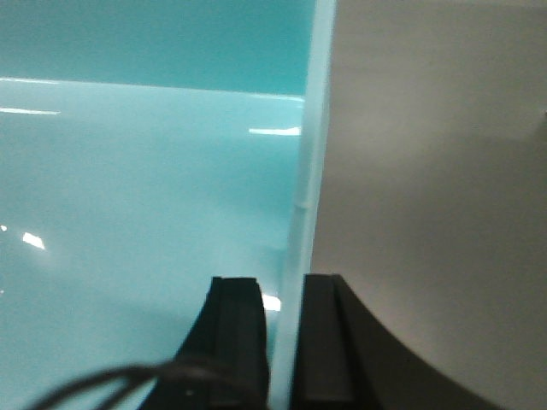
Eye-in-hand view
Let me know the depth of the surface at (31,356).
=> about 0.208 meters
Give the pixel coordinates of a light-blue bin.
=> (128,188)
